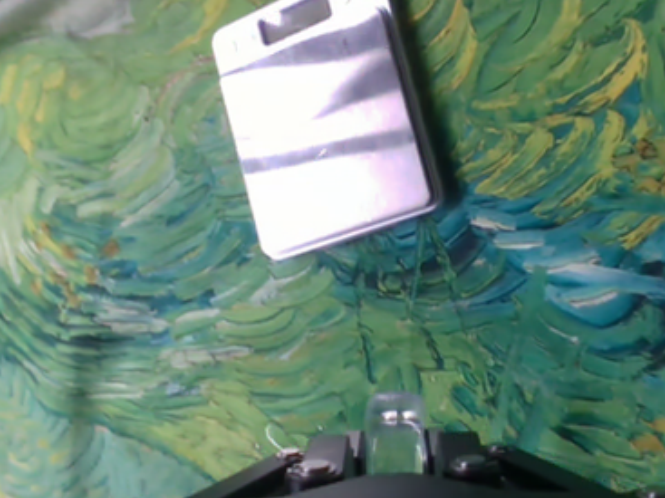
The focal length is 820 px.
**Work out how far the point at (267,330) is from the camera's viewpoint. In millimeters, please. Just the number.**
444

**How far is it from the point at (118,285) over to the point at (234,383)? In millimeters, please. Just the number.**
97

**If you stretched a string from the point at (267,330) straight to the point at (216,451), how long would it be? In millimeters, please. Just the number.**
79

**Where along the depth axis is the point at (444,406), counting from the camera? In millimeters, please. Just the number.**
396

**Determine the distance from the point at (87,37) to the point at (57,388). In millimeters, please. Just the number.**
214

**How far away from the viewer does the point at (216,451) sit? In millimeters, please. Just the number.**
469

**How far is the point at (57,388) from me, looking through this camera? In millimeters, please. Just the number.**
526

